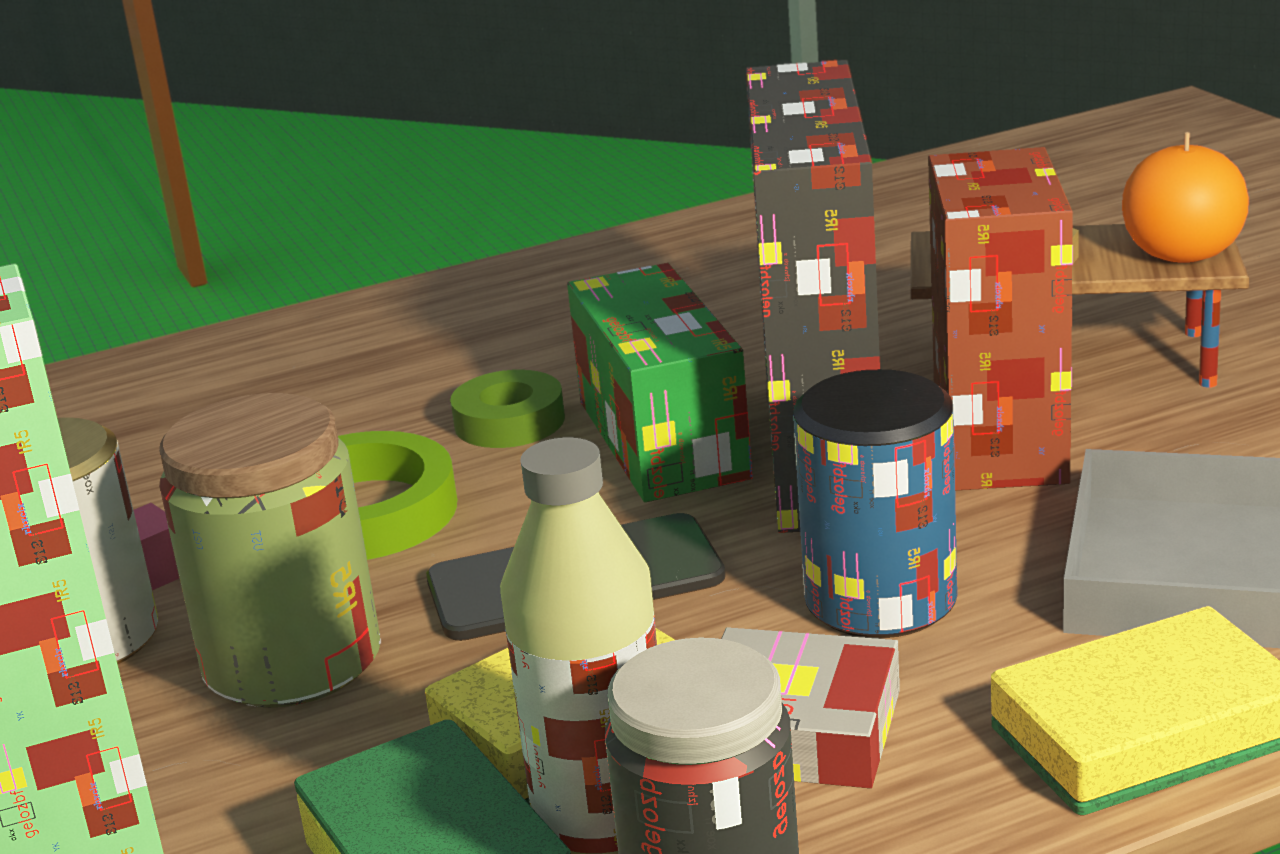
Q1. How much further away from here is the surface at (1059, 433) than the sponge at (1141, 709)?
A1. 22.0cm.

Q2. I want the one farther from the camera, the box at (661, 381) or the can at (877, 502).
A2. The box.

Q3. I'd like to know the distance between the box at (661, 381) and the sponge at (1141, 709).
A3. 33.4cm.

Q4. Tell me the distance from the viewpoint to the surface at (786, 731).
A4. 72.7cm.

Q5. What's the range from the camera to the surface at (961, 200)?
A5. 102.6cm.

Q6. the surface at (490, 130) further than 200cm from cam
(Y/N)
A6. Y.

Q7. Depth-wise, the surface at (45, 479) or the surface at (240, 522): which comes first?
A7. The surface at (45, 479).

